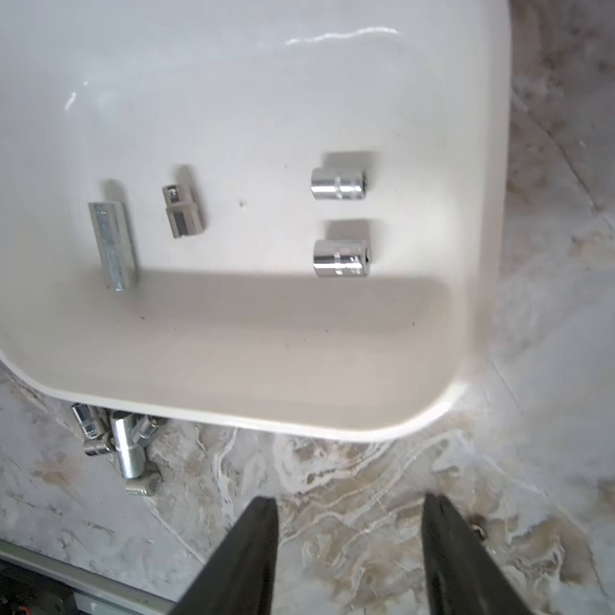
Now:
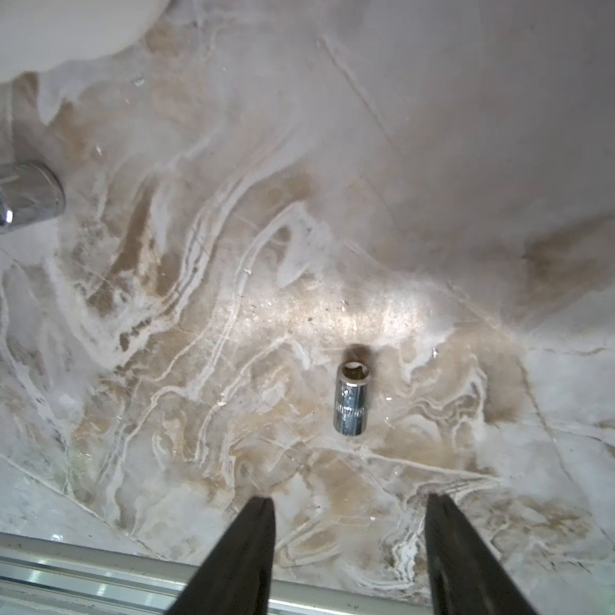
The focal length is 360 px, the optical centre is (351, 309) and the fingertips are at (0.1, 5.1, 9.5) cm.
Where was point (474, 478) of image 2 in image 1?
out of view
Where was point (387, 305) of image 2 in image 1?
[503, 495]
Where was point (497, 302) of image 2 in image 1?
[577, 509]
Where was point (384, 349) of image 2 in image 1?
[496, 520]
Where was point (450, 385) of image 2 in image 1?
[538, 551]
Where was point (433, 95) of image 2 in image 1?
[551, 398]
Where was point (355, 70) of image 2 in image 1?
[508, 378]
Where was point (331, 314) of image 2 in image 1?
[463, 492]
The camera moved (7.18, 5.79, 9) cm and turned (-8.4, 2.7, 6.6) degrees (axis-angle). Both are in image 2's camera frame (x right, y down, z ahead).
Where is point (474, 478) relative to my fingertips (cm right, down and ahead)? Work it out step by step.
Same point in image 1: out of view, so can't triangulate
Depth ≈ 15.6 cm
Right of the camera ≈ 5.4 cm
Down from the camera ≈ 6.8 cm
Offset = (right, down, depth) - fingertips = (5.4, 6.8, 15.6) - (0.1, 5.1, 9.5) = (5.3, 1.7, 6.1) cm
Between the fingers? no
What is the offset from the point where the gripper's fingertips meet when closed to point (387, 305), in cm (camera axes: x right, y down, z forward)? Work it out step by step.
Same point in image 1: (503, 495)
Lens distortion: small, but non-square pixels can throw off triangulation
Depth ≈ 12.8 cm
Right of the camera = (x - centre x) * depth / focal length = (387 - 351) * 12.8 / 360 = 1.3 cm
Down from the camera = (y - centre y) * depth / focal length = (305 - 309) * 12.8 / 360 = -0.1 cm
Offset = (right, down, depth) - fingertips = (1.3, -0.1, 12.8) - (0.1, 5.1, 9.5) = (1.2, -5.2, 3.3) cm
Between the fingers? no
